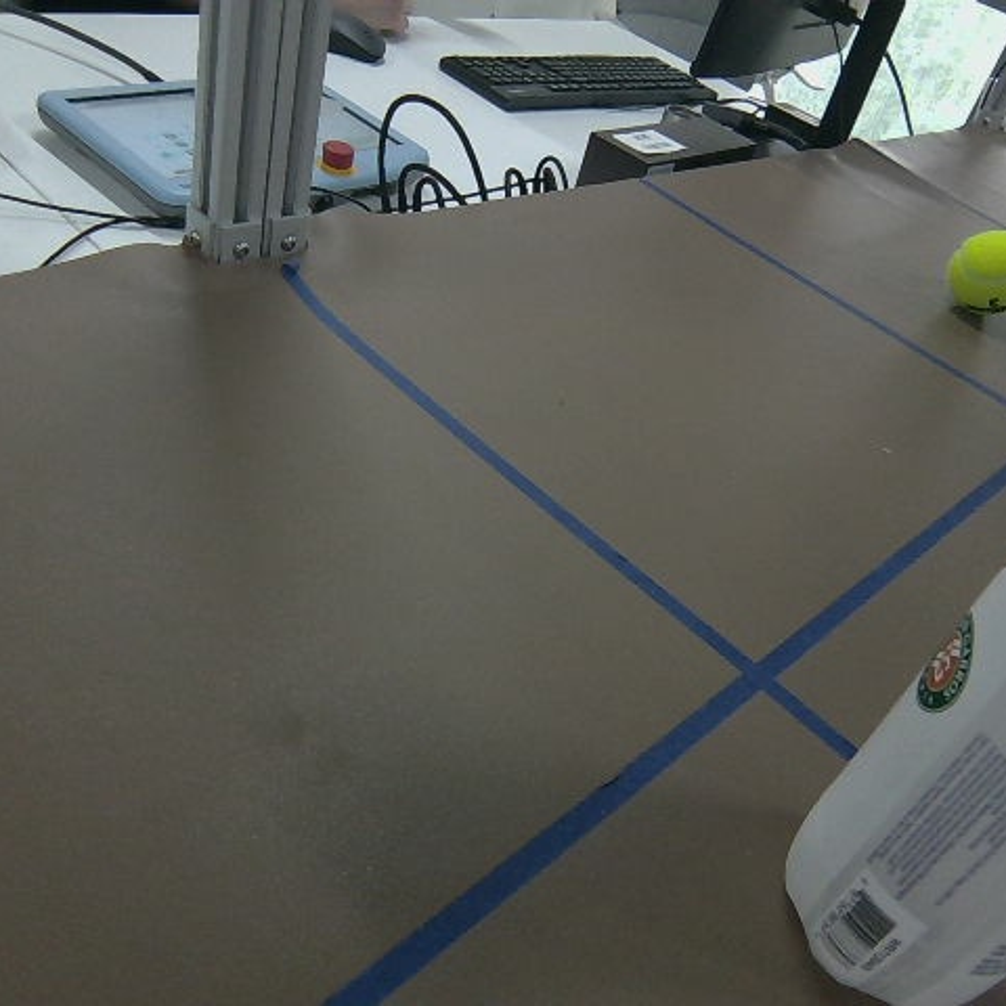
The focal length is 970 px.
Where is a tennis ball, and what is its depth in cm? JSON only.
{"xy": [994, 271], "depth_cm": 77.2}
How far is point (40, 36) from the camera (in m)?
1.003
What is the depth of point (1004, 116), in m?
1.348
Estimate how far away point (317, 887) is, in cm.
30.0
